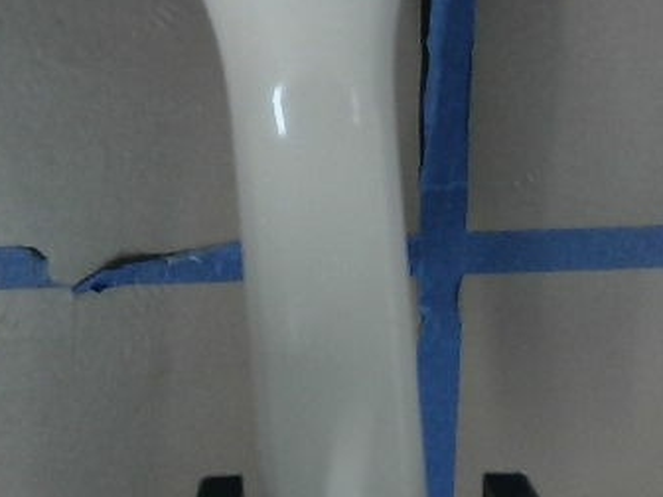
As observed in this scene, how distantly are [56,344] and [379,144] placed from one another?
11.5 cm

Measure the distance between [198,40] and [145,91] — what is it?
0.015 metres

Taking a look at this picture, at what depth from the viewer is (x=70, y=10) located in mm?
172

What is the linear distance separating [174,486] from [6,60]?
0.105m

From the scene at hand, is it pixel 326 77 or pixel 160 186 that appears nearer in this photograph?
pixel 326 77

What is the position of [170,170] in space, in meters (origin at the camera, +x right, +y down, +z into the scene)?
(-0.033, -0.016, 0.186)

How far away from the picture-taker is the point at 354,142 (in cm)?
11.2

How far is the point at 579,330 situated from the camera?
20.7cm

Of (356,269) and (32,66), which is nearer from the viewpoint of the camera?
(356,269)

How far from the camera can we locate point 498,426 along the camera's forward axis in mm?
216

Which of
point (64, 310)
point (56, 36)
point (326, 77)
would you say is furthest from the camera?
point (64, 310)

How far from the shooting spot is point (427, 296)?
0.201 meters

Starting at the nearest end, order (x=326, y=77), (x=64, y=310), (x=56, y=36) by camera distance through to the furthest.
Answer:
(x=326, y=77)
(x=56, y=36)
(x=64, y=310)

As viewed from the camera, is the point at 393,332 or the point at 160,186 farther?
the point at 160,186

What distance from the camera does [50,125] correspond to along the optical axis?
180 mm

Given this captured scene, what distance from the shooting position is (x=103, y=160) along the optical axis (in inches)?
7.25

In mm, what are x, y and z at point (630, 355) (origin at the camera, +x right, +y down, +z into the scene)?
(67, 24, 211)

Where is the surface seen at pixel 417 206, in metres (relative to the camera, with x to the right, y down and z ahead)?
(0.018, -0.009, 0.193)

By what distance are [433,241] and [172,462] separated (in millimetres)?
80

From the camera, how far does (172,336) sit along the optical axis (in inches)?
7.92

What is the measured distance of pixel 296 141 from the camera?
112 millimetres

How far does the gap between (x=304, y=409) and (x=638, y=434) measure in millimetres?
130
